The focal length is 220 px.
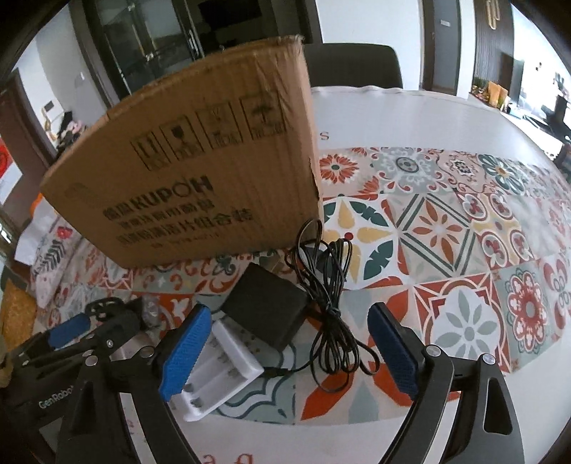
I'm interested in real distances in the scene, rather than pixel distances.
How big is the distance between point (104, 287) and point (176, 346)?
23.3 cm

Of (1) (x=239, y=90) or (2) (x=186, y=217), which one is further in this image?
(2) (x=186, y=217)

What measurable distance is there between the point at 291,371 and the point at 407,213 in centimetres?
17.0

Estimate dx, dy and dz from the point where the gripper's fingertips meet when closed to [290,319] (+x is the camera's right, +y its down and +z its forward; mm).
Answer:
(0, 8, 1)

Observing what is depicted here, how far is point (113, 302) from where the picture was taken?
144mm

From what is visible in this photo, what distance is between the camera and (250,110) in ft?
0.28

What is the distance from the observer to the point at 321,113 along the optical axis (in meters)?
0.34

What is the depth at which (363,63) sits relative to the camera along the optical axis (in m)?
0.46

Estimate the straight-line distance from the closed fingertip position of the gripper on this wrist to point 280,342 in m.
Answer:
0.02

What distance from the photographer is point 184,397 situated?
115 mm

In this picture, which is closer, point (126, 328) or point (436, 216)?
point (126, 328)

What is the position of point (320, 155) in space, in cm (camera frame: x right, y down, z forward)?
(4.0, -11.4, 25.9)

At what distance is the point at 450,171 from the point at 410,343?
246 mm

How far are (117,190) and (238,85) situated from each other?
105mm

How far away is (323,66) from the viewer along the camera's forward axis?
49.5 cm

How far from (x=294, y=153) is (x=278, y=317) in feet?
0.31

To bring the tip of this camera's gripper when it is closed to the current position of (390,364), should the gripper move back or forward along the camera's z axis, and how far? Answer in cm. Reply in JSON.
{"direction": "back", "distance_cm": 5.3}

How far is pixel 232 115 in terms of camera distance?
0.09 metres

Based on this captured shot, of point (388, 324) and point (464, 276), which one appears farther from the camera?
point (464, 276)

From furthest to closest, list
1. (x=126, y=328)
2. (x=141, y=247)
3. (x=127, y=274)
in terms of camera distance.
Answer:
1. (x=127, y=274)
2. (x=141, y=247)
3. (x=126, y=328)

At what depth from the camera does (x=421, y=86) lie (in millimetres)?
2201

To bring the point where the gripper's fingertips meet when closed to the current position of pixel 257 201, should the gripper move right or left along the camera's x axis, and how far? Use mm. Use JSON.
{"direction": "left", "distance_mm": 21}

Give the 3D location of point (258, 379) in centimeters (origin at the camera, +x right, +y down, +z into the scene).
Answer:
(-2.1, 9.4, 13.4)

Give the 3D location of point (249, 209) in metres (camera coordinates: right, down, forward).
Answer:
(-0.025, -0.024, 0.142)

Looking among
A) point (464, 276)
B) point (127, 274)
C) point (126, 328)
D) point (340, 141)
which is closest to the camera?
point (126, 328)

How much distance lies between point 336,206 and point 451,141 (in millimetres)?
250

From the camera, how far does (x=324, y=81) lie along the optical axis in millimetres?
523
